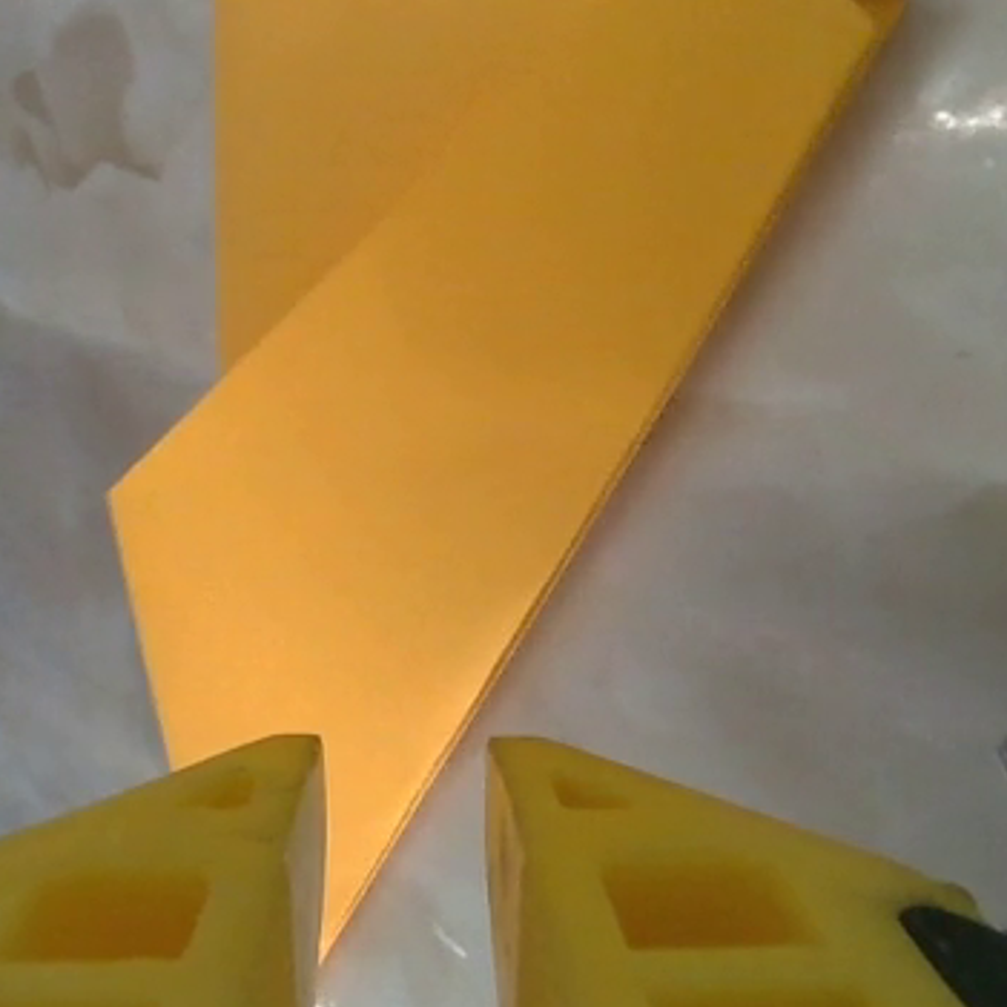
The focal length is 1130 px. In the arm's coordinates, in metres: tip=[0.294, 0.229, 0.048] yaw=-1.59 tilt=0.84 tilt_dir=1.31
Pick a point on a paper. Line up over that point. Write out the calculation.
Paper: at (351, 532)
Where the gripper would land: (670, 633)
Error right in the picture ~ -0.035 m
Error up in the picture ~ 0.003 m
Picture right, in the arm's axes = (cos(yaw), sin(yaw)) = (cos(-1.59), sin(-1.59)) = (-0.019, -1.000)
Picture up, in the arm's axes = (-sin(yaw), cos(yaw)) = (1.000, -0.019)
Move = error right * picture right + error up * picture up = -0.035 * (-0.019, -1.000) + 0.003 * (1.000, -0.019) = (0.004, 0.035) m
Target = tip + move = (0.294, 0.229) + (0.004, 0.035) = (0.298, 0.264) m
Distance to move = sqrt(0.004**2 + 0.035**2) = 0.035 m
Lined up before moving (within 0.02 m)? 0.035 >= 0.02, so no
